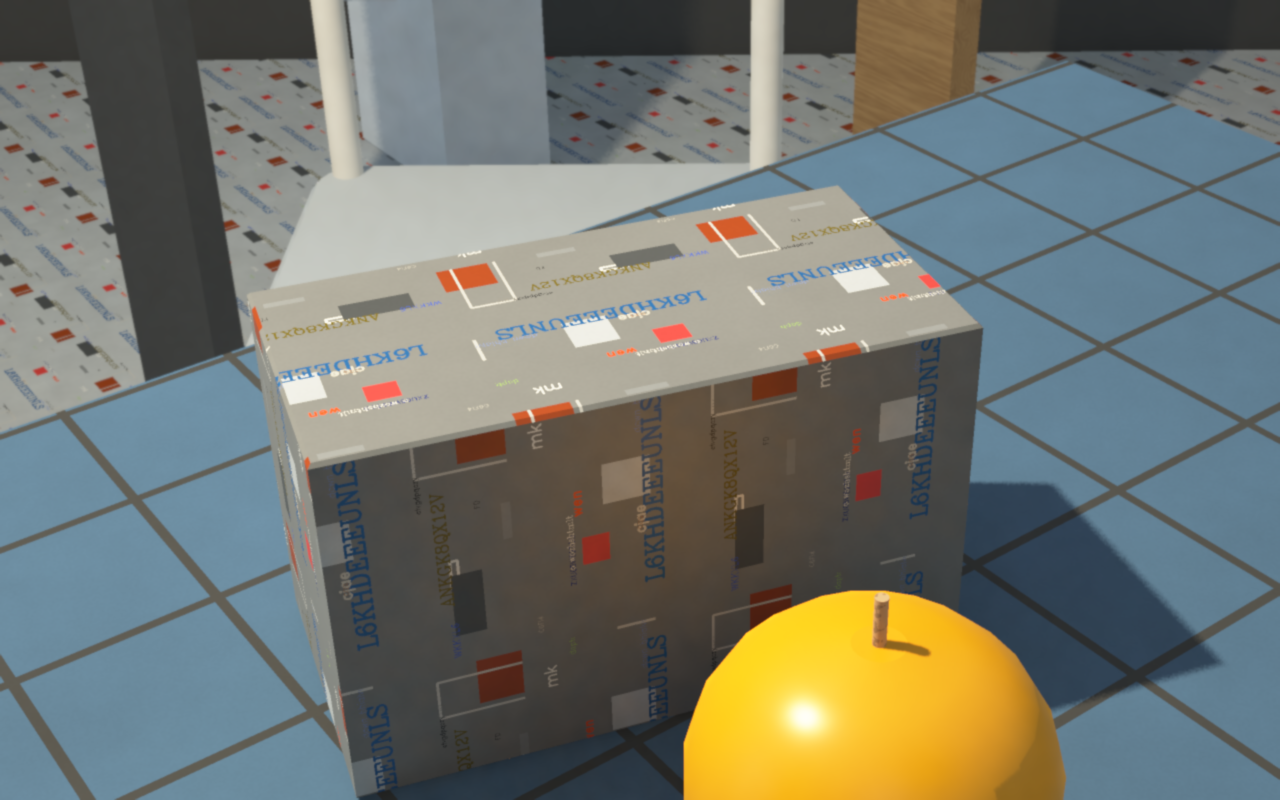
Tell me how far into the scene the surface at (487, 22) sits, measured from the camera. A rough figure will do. Somewhere near 2559 millimetres.
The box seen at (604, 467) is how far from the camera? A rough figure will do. Close to 351 millimetres.
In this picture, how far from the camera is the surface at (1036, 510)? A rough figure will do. 452 millimetres.
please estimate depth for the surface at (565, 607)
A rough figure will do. Around 366 millimetres.
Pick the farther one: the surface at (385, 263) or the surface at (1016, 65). The surface at (1016, 65), it's more distant.
